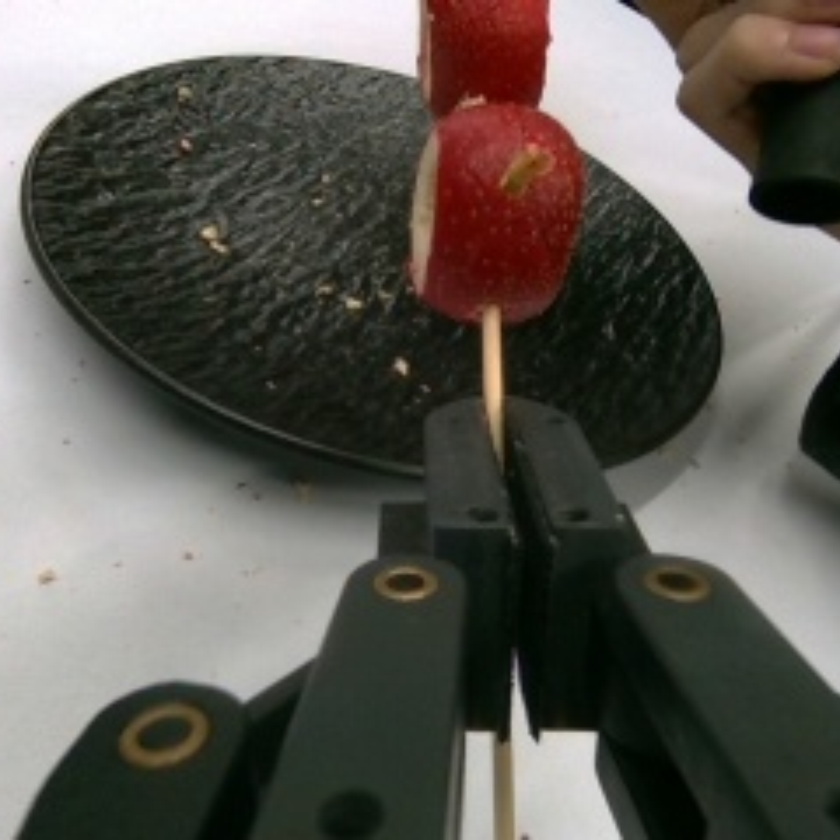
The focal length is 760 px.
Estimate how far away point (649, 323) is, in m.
0.236
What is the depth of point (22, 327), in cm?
19.1
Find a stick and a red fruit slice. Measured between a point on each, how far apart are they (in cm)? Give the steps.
Stick: pixel (498, 421), depth ≈ 10.8 cm
Red fruit slice: pixel (498, 194), depth ≈ 9.7 cm
Difference in the image plane ≈ 2.9 cm
Depth difference = 10.8 − 9.7 = 1.1 cm
Total distance = √(difference in the image plane² + depth difference²) = √(2.9² + 1.1²) = 3.1 cm
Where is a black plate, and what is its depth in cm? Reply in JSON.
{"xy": [218, 176], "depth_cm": 23.9}
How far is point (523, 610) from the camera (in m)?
0.085
